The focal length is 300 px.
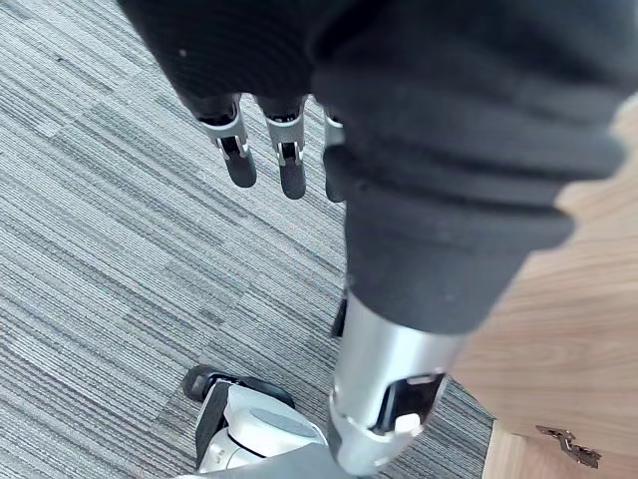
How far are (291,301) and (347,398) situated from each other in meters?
0.557

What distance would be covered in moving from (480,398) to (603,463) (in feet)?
0.632

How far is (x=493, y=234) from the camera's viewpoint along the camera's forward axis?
4.3 cm

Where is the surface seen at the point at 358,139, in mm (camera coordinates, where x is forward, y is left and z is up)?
(48, -5, 17)

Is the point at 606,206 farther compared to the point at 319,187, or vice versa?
the point at 319,187

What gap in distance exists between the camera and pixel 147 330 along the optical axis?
0.518 metres

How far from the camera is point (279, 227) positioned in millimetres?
662

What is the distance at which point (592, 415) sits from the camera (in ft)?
1.362

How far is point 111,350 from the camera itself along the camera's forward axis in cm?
49.2

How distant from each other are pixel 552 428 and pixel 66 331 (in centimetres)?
81.0

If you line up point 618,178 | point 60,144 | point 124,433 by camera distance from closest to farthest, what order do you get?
1. point 618,178
2. point 124,433
3. point 60,144

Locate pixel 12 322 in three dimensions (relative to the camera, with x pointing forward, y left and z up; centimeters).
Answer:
(46.1, 48.7, -11.6)

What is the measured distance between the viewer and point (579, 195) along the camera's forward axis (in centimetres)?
24.5

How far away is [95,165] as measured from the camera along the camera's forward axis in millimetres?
582

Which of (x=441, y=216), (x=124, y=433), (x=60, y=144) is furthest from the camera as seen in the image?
(x=60, y=144)

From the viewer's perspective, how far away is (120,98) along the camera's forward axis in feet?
2.116

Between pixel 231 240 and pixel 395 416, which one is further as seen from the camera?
pixel 231 240

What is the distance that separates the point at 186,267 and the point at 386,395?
58.4 cm

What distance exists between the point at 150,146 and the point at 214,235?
0.770ft

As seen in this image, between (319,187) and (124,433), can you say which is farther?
(319,187)

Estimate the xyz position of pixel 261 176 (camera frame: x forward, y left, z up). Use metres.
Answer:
(0.692, 0.151, 0.165)

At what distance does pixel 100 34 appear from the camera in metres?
0.680
